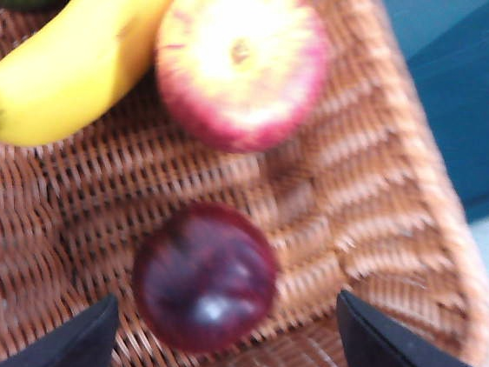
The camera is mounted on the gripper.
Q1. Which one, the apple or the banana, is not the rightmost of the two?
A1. the banana

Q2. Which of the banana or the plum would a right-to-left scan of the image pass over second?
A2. the banana

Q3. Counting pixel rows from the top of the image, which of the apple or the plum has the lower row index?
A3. the apple

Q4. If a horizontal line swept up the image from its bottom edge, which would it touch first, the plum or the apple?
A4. the plum

